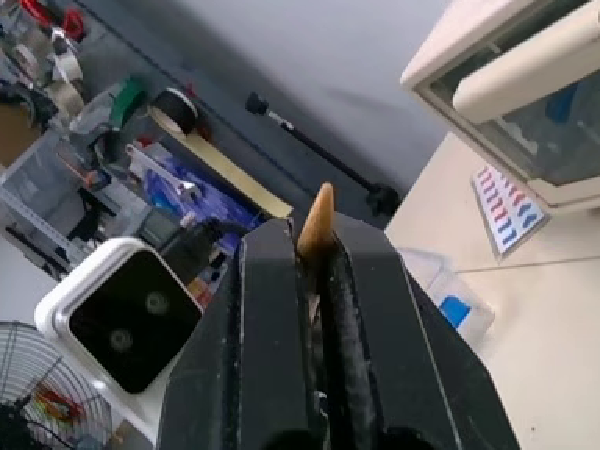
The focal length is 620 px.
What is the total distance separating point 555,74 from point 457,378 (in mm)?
311

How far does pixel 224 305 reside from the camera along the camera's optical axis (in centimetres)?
7.4

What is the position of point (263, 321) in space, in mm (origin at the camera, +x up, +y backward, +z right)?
(-11, -68, -4)

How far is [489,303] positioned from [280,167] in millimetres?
862

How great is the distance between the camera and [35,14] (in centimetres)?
143.4

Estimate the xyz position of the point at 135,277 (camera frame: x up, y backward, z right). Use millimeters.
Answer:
(-19, -227, -62)

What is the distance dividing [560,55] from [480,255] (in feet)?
1.043

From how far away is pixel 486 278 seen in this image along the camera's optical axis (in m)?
0.577

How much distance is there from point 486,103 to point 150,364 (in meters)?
0.271

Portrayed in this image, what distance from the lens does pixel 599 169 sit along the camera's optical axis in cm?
42.8

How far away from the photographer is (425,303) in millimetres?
76

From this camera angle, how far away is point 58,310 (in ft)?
0.707

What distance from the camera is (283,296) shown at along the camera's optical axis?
0.072 m

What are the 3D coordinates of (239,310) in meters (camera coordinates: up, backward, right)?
(-0.010, -0.071, -0.007)

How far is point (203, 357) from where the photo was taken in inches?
2.65

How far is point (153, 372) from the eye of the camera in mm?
231

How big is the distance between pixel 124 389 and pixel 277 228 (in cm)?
16.4
